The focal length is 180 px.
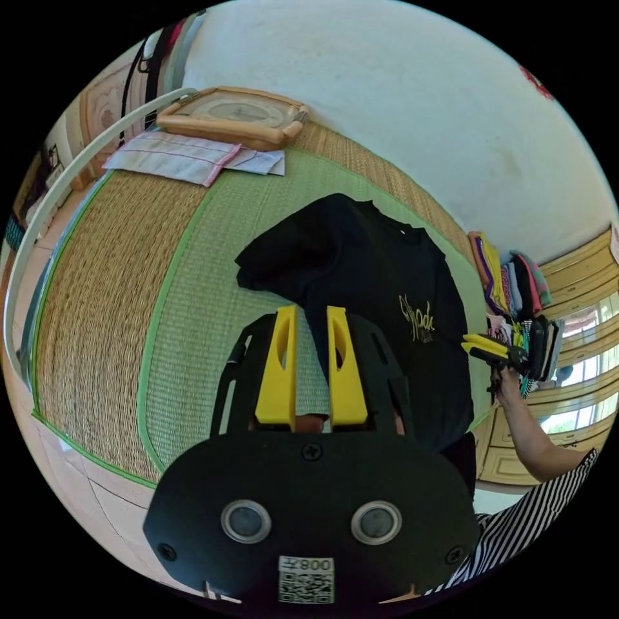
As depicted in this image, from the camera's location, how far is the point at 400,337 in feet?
1.245

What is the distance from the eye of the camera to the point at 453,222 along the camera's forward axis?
0.795 metres

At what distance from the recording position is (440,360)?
1.444 feet

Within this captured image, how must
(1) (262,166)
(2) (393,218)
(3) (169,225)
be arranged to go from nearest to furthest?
(3) (169,225)
(1) (262,166)
(2) (393,218)

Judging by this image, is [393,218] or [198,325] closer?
[198,325]

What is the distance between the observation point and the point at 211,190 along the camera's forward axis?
0.274 meters

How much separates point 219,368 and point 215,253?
17.8 centimetres

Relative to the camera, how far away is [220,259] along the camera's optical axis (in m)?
0.260

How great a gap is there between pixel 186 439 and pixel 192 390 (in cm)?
7.4

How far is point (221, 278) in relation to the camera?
0.836 ft

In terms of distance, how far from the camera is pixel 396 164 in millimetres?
610

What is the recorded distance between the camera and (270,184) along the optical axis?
0.332 metres

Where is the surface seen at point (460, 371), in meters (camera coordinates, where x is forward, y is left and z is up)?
(0.481, -0.508, -0.188)

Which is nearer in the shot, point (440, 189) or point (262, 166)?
point (262, 166)

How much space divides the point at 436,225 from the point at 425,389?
70.3cm

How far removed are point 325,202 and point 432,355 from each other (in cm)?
47.3

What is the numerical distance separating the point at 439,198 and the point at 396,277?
0.799 m

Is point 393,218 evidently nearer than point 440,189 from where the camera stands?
Yes

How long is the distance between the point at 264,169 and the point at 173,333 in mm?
375

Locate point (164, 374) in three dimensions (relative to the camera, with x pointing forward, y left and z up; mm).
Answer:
(191, 201, -79)

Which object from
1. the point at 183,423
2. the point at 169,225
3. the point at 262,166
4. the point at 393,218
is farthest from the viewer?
the point at 393,218

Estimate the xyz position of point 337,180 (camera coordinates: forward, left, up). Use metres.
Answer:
(0.423, -0.071, 0.380)

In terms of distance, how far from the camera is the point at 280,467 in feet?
0.142
